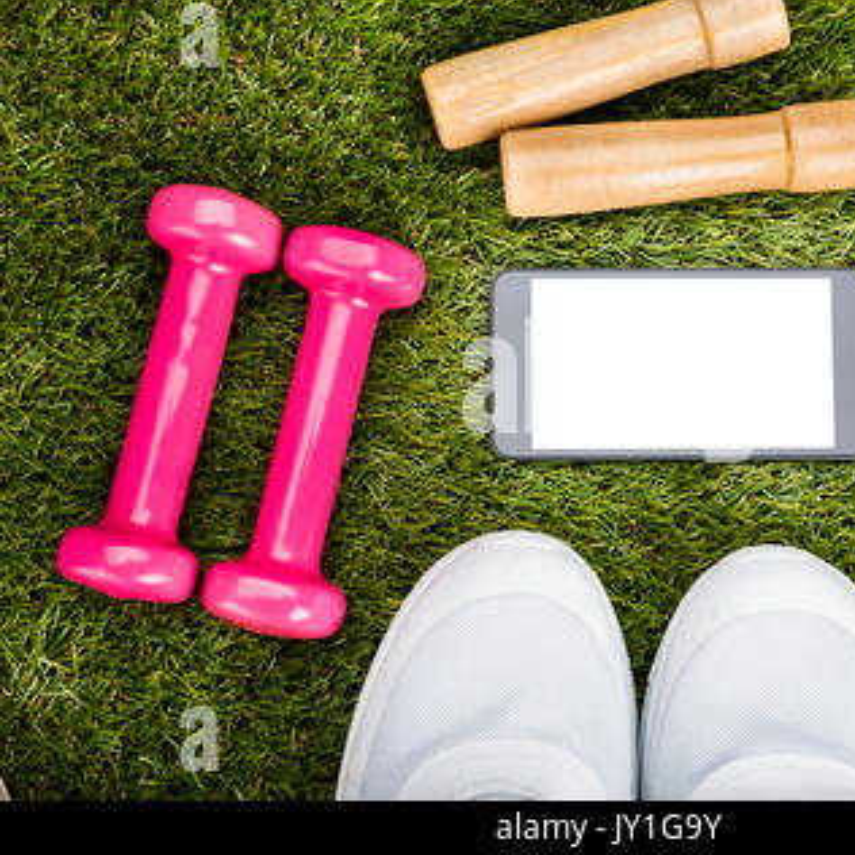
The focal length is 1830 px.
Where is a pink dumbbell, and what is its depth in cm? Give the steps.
Pixel: (171, 396)
Opposite edges: (117, 596), (225, 190)
Span in pixels = √((225 − 117)² + (596 − 190)²) = 420 px
Physical span ≈ 15.0 cm
Depth = focal length × physical span ÷ span in pixels = 1830 × 15.0 ÷ 420 = 65.4 cm
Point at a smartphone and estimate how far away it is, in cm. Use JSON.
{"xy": [683, 363], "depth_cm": 69.4}
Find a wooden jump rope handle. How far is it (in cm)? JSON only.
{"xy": [685, 158], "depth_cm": 66.8}
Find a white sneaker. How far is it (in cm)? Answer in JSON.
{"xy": [783, 691], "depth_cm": 68.3}
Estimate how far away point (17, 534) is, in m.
0.698
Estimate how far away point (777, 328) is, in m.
0.695
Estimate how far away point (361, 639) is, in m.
0.700
